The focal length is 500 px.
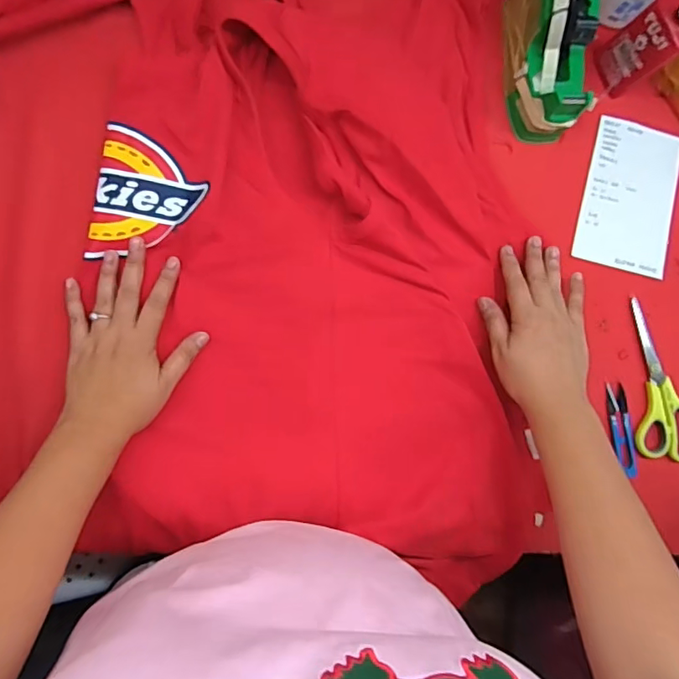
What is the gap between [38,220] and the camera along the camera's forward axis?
48.6 centimetres

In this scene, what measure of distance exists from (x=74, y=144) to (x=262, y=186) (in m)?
0.191

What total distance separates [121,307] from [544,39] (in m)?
0.496

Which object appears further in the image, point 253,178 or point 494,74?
point 494,74

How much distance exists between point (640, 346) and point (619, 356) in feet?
0.087

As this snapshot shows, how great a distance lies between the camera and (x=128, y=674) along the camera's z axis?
232mm

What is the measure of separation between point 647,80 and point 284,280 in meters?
0.468

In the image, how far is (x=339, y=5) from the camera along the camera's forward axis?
1.709 ft

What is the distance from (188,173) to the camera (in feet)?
1.632

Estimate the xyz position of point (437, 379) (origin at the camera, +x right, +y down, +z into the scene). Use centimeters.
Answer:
(10.3, 4.1, 53.7)

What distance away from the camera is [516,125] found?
0.557 m

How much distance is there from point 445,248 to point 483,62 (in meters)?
0.210

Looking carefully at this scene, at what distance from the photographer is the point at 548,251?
1.803ft

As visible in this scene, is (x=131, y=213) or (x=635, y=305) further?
(x=635, y=305)

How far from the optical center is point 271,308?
522mm

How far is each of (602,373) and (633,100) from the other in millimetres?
316

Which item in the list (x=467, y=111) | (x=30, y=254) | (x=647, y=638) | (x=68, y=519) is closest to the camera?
(x=647, y=638)

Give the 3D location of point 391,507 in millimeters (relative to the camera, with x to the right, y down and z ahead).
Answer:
(53, 172, 523)

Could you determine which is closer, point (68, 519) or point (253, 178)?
point (68, 519)

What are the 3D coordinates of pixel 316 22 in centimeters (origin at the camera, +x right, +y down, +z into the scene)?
(-2.4, -32.5, 50.7)

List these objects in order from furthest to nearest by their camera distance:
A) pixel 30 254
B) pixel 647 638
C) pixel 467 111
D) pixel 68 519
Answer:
pixel 467 111
pixel 30 254
pixel 68 519
pixel 647 638

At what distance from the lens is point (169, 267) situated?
1.618ft

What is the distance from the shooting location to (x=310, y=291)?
52.5 centimetres
